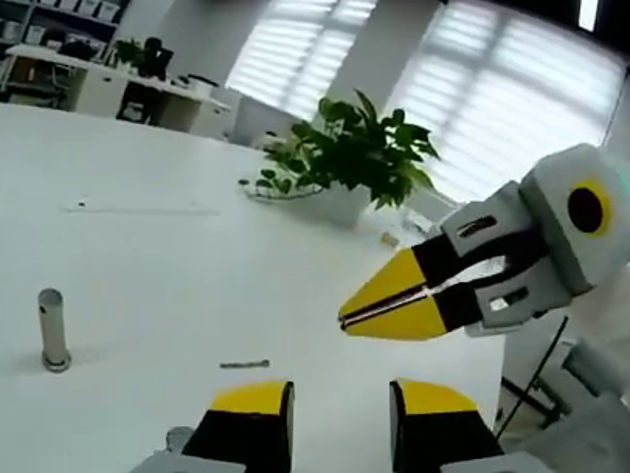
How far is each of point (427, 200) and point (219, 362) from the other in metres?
2.290

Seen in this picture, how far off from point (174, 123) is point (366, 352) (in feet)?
10.862

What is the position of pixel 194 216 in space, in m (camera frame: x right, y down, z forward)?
(-0.205, -0.034, 0.535)

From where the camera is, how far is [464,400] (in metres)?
0.082

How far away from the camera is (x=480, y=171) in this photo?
2.160 metres

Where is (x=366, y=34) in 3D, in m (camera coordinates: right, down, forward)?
(0.465, -1.916, 2.677)

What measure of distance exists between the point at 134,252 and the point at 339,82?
2894mm

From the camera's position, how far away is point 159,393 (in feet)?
0.715

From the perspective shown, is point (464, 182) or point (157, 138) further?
point (464, 182)

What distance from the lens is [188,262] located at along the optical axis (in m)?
0.405

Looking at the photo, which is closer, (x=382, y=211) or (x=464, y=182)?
(x=382, y=211)

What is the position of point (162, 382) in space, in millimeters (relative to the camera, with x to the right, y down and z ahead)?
(-126, 118, 229)

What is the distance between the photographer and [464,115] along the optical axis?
2.222m

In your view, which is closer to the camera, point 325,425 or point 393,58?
point 325,425

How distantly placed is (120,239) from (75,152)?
32.1cm

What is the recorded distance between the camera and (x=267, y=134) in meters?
1.730

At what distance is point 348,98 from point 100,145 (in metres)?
2.517

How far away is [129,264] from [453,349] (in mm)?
513

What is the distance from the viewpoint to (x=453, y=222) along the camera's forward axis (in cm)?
16.8

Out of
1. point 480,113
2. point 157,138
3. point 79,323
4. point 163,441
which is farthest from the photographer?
point 480,113

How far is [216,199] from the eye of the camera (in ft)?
2.129

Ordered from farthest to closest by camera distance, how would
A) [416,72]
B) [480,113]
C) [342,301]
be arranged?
[416,72], [480,113], [342,301]

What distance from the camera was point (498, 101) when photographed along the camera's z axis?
6.785ft
